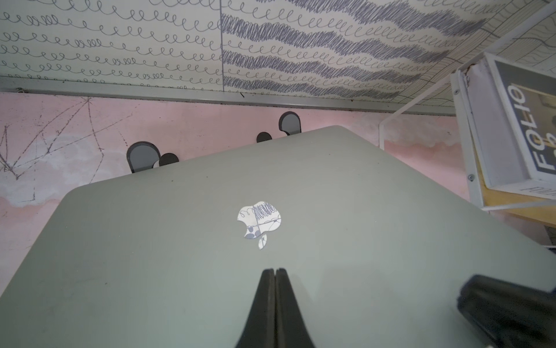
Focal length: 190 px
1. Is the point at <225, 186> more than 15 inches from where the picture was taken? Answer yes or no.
No
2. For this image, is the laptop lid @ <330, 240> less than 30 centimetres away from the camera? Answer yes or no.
Yes
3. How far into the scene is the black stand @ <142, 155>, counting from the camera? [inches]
Approximately 8.0 inches
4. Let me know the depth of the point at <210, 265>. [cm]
Approximately 12.6 centimetres
